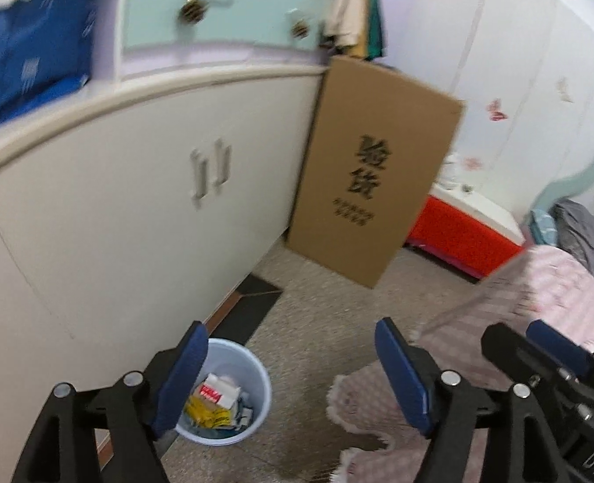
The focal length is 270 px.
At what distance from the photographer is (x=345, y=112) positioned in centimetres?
77.3

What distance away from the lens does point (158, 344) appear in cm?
56.7

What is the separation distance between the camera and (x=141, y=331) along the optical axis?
18.96 inches

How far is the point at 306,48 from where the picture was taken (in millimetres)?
732

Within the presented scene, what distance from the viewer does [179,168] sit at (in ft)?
1.367

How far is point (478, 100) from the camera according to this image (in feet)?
3.415

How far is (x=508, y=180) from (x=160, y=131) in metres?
1.657

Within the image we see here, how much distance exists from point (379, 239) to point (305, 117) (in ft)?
1.685

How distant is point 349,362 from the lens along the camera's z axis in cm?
85.0

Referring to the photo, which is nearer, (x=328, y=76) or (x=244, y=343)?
(x=328, y=76)

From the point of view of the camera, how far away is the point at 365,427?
18.70 inches

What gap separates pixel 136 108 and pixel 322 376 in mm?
850

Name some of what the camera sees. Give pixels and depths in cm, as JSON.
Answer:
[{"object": "speckled stone floor", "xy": [310, 310], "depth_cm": 98.4}, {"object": "pale blue round plastic bin", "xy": [224, 394], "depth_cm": 61.9}, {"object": "cream two-door cabinet", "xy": [135, 205], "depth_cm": 35.5}]

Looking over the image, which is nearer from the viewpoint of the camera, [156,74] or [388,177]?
[156,74]

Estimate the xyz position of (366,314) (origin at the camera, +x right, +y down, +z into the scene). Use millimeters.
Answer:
(275, 284, 1021)

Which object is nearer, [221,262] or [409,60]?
[221,262]

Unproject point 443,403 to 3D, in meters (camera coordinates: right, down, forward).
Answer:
(0.045, 0.049, 0.063)

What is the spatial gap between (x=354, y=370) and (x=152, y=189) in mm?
806
